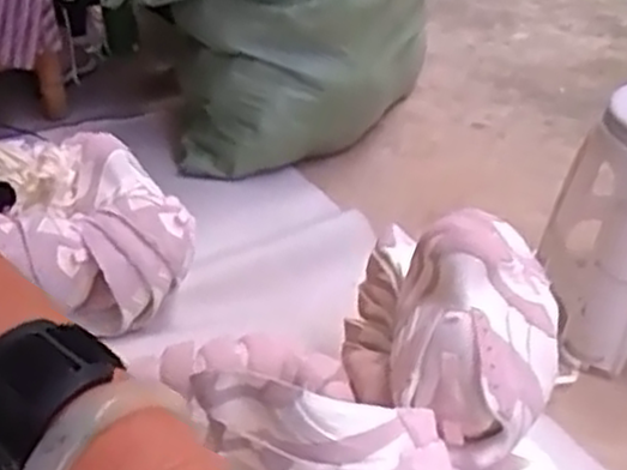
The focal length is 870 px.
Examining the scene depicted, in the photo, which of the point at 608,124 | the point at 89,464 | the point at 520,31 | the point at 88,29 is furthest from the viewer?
the point at 520,31

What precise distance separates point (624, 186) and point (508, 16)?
120.8 cm

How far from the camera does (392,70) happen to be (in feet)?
4.81

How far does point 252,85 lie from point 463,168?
0.39 m

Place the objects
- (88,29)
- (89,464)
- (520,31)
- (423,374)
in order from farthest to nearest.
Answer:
(520,31)
(88,29)
(423,374)
(89,464)

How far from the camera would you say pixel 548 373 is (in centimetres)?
79.1

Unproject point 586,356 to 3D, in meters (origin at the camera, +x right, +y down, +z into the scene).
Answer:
(0.338, 0.150, 1.127)

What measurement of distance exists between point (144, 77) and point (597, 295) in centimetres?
104.5

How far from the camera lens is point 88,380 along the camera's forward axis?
266mm

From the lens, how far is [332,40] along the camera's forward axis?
137.0cm

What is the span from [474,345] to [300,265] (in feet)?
1.95

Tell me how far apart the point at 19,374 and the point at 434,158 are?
132.0 cm

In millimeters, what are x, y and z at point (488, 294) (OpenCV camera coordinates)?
(157, 53, 806)

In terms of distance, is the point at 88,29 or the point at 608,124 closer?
the point at 608,124

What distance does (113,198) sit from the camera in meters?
1.12

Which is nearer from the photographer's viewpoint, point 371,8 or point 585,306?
point 585,306

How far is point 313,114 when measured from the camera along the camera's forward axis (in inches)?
56.93

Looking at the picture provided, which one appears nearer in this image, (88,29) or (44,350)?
(44,350)

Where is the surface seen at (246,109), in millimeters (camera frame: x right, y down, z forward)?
(-111, -206, 1420)

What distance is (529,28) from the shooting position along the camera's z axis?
2.22 m

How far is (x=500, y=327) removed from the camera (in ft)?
2.63

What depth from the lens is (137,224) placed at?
1116 mm

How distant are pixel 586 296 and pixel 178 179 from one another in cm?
70.2
